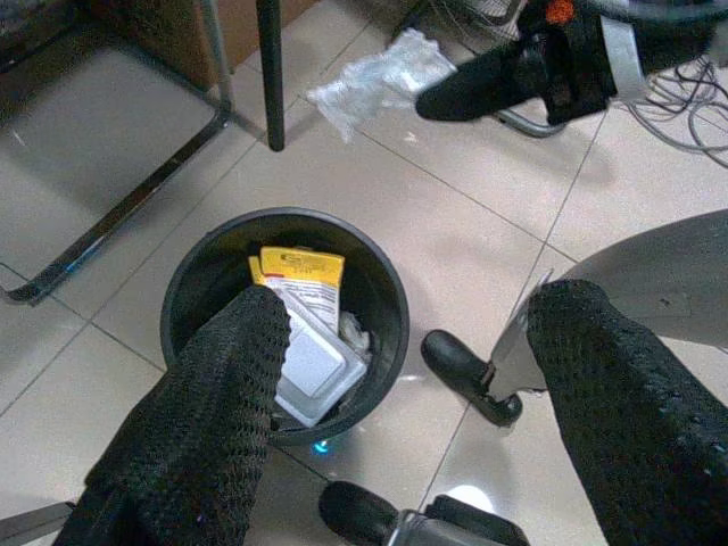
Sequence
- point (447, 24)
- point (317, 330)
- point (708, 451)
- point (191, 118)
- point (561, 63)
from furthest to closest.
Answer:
point (447, 24)
point (191, 118)
point (317, 330)
point (561, 63)
point (708, 451)

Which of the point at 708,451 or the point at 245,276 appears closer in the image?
the point at 708,451

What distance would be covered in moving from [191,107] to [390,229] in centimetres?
44.0

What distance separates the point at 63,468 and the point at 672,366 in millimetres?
743

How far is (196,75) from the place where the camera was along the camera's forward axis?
85.2cm

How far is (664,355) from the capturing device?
0.229 feet

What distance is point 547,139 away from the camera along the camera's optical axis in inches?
39.36

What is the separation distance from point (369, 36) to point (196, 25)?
0.41m

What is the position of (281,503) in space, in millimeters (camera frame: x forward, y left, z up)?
(633, 122, -319)

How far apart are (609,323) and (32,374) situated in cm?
77.5

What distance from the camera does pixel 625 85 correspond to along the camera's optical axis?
0.22 meters

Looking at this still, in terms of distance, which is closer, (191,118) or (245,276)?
(245,276)

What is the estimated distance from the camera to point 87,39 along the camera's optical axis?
880mm

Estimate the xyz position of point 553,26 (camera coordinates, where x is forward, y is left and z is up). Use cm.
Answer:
(22.5, -9.0, 12.1)

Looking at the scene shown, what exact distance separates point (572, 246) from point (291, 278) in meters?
0.60

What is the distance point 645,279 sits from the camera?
0.32 metres

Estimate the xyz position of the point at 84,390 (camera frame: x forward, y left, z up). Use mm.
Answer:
(646, 403, -167)

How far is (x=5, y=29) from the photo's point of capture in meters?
0.44

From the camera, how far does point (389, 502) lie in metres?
0.66

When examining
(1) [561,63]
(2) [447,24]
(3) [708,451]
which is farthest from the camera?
(2) [447,24]

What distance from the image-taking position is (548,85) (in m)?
0.24

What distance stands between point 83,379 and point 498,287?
67.9 cm

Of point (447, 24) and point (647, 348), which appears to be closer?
point (647, 348)
